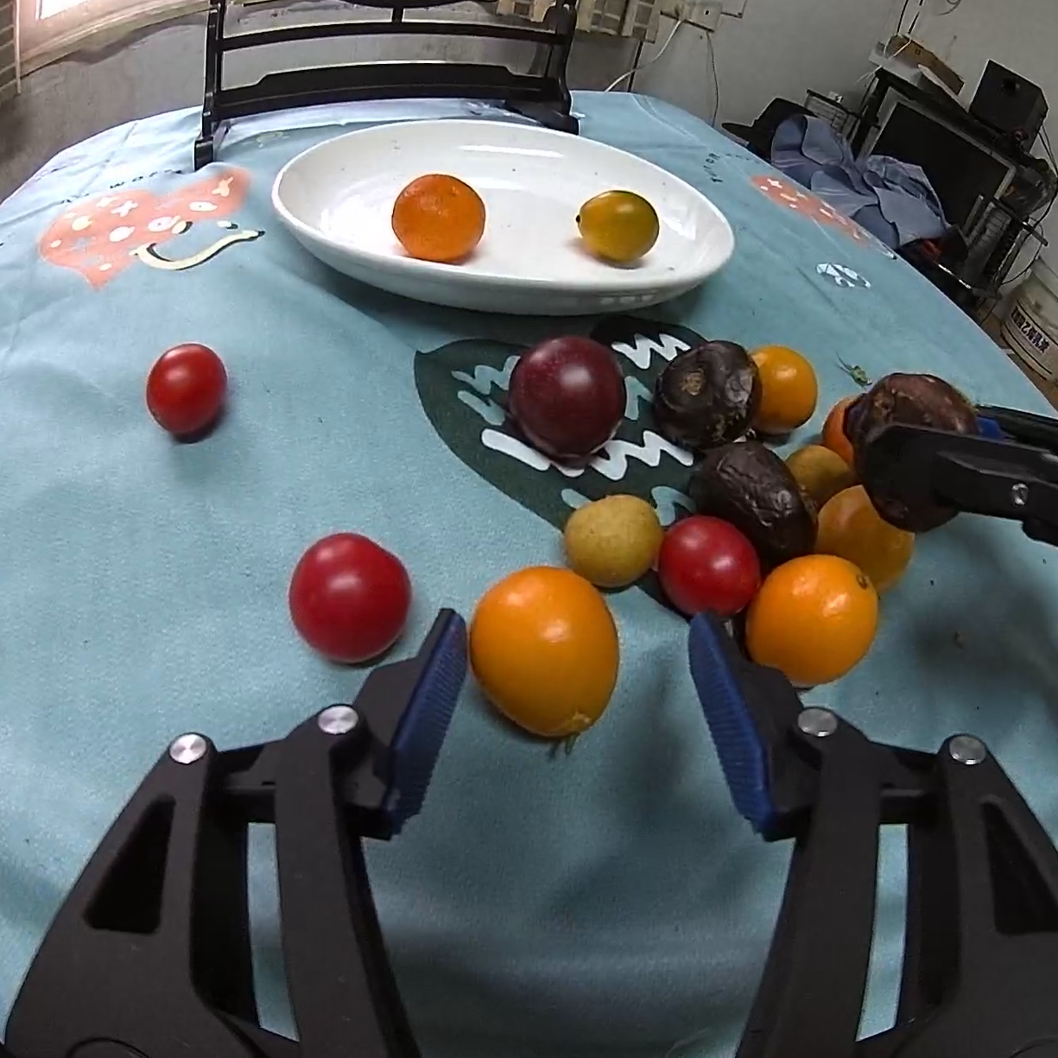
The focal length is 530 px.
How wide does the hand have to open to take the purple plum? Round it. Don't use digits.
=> four centimetres
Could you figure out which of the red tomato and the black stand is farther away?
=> the black stand
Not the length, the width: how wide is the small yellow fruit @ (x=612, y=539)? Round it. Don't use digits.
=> three centimetres
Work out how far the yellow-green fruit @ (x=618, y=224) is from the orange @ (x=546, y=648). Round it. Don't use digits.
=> twenty-one centimetres
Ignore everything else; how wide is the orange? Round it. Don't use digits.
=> three centimetres
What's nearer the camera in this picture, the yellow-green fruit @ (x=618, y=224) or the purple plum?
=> the purple plum
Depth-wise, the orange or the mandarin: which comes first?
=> the orange
